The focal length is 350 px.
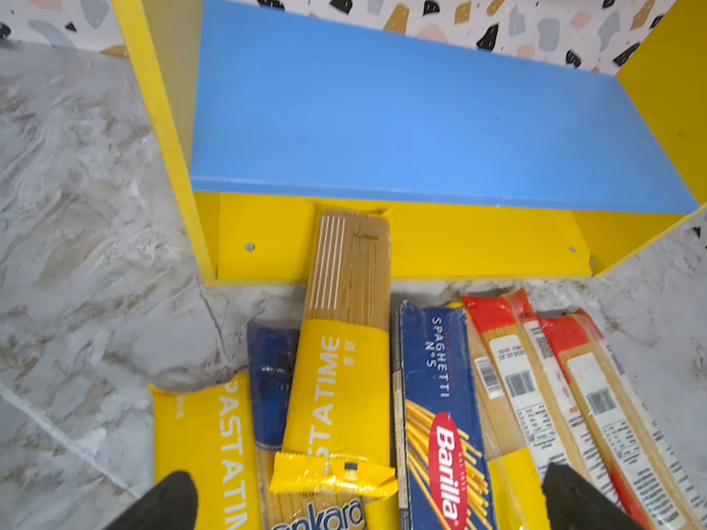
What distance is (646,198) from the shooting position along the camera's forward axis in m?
0.345

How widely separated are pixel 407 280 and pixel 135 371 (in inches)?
10.93

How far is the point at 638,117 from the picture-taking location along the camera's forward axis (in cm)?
41.7

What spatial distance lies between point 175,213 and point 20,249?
130mm

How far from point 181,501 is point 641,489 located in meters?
0.420

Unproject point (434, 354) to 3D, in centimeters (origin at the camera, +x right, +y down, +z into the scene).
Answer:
(7.3, 7.7, 30.9)

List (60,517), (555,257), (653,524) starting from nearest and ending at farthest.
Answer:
(60,517) < (653,524) < (555,257)

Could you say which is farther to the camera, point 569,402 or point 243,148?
point 569,402

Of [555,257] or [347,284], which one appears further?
[555,257]

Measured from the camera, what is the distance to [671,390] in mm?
412

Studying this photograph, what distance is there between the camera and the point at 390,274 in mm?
367

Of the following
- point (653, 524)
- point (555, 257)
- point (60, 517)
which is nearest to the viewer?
point (60, 517)

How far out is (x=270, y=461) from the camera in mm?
266

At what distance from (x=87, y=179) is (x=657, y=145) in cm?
62.8

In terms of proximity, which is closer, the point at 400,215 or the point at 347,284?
the point at 347,284

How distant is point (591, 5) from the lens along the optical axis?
21.33 inches

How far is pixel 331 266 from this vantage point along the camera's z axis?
0.349 m

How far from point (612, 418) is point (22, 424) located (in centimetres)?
53.0

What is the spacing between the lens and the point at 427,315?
0.329 metres

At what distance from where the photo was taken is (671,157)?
1.269 ft

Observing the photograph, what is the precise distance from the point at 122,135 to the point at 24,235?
14.3 cm

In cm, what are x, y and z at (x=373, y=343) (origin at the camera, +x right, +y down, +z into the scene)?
(1.9, 6.7, 31.2)

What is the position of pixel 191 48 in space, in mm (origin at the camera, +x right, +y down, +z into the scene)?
(-114, -142, 270)
